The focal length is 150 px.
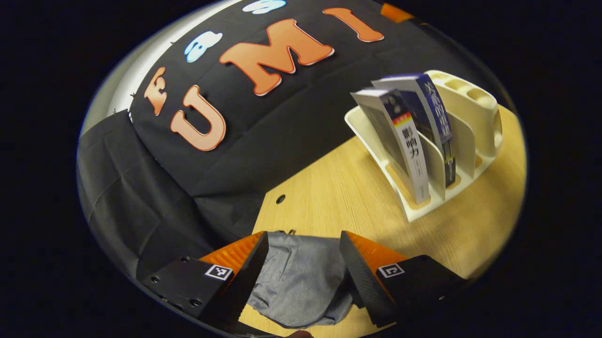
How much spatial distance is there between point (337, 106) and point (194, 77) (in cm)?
69.7

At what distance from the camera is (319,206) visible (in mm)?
475

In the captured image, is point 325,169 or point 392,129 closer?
point 392,129

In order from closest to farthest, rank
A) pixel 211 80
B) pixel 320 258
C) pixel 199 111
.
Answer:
pixel 320 258 < pixel 211 80 < pixel 199 111

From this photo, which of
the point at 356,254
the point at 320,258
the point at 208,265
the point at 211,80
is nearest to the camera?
the point at 208,265

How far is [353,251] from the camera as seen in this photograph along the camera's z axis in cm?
10.6

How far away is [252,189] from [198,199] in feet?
1.663

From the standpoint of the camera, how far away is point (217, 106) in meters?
0.542

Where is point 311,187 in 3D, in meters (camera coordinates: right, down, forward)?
(0.045, 0.070, 0.592)

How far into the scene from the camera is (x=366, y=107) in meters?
0.241

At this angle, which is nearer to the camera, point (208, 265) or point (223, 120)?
point (208, 265)

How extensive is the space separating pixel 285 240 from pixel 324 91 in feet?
2.042

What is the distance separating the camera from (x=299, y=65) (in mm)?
445

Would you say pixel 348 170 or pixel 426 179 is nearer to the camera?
pixel 426 179

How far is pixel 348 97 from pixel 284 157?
1.398ft

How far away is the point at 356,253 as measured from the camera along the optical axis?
0.098m

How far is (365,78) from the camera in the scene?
1.589ft

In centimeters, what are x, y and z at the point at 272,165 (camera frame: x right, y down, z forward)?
(-13.5, -3.4, 73.1)

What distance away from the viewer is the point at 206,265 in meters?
0.065

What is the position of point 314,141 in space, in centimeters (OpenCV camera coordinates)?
(6.7, -15.6, 65.1)

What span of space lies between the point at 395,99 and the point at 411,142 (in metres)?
0.075

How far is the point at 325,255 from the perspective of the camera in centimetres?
28.0

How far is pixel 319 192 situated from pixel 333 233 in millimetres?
204
